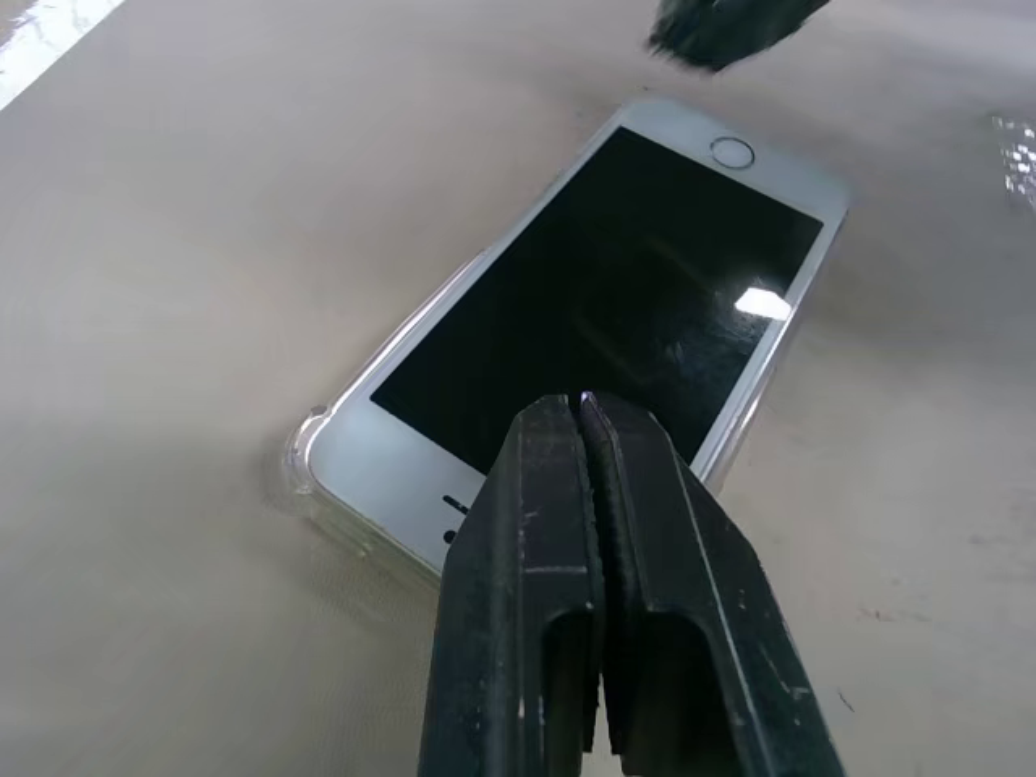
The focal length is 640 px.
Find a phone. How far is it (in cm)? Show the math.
Location: (674, 311)
Opposite edges: (488, 250), (714, 478)
Size in the image = sqrt((714 - 488)**2 + (478 - 250)**2) = 321 px
True size ~ 5.9 cm
Depth = focal length * true size / size in the image = 640 * 5.9 / 321 = 11.8 cm
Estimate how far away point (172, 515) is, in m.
0.10
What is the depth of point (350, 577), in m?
0.10
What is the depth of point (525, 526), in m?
0.06
